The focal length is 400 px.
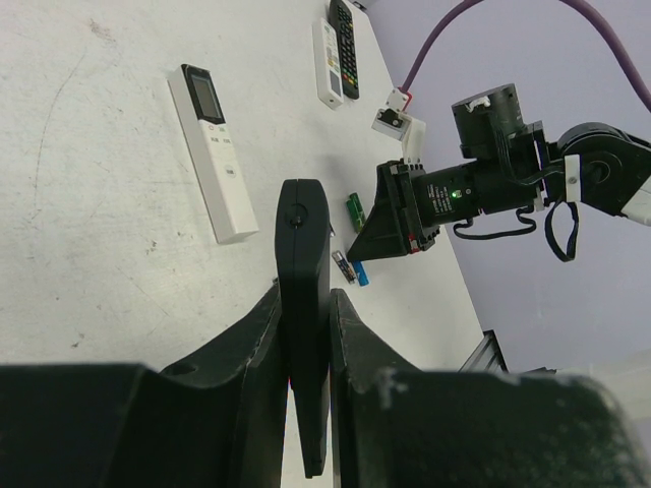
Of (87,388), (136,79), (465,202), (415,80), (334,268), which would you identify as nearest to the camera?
(87,388)

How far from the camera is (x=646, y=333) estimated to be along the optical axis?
2.172 feet

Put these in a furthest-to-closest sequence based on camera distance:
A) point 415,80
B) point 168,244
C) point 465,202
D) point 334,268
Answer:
point 415,80 > point 334,268 > point 465,202 > point 168,244

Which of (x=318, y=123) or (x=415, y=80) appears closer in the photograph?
(x=318, y=123)

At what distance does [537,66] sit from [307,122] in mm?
467

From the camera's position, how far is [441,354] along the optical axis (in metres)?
0.606

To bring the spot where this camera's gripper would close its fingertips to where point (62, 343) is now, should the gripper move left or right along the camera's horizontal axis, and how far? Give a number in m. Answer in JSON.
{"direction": "left", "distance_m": 0.141}

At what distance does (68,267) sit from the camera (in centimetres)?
23.6

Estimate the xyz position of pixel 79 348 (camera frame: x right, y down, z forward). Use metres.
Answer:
(-0.140, 0.057, 0.227)

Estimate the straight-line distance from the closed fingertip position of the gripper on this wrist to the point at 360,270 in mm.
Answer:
334

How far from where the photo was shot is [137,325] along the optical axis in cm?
25.8

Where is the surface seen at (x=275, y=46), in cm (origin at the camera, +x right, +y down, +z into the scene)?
(-6.1, -25.4, 49.8)

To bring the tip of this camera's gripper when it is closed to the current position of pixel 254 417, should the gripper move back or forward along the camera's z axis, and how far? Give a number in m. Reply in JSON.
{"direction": "back", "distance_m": 0.079}

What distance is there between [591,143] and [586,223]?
1.410ft

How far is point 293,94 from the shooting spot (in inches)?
19.62

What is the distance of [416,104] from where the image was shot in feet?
2.692

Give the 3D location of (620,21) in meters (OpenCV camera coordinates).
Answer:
(0.469, -0.358, 0.625)

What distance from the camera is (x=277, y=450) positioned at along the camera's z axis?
0.101m

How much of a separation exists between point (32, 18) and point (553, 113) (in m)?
0.737

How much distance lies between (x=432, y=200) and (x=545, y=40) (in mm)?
501

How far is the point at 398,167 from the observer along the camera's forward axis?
40.0 centimetres

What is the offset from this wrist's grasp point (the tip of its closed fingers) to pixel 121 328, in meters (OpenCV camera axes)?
(-0.122, 0.033, 0.100)

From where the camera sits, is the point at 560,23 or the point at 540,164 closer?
the point at 540,164

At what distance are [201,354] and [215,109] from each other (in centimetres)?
30.1

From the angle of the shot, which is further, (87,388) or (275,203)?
(275,203)

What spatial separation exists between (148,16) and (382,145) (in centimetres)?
41.5

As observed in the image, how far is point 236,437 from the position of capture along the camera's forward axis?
0.194ft
